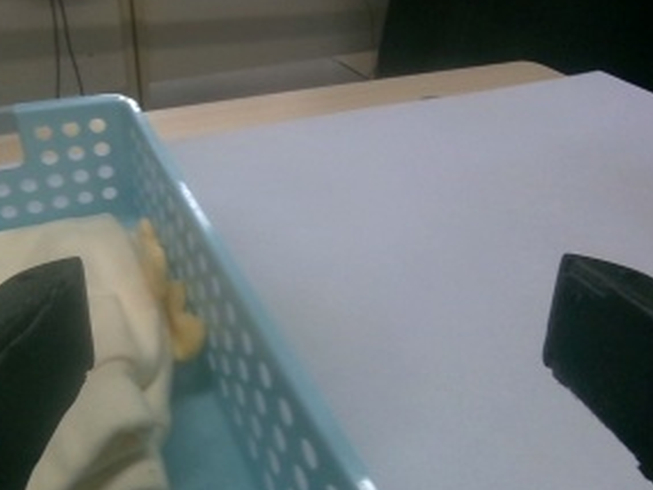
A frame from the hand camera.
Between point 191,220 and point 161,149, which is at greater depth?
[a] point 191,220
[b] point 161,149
[b]
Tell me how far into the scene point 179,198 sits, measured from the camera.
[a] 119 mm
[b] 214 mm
[b]
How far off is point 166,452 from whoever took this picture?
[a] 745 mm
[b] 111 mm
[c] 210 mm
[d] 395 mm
[c]
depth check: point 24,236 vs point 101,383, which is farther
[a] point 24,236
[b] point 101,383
[a]
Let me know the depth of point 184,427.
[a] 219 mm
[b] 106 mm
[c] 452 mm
[a]
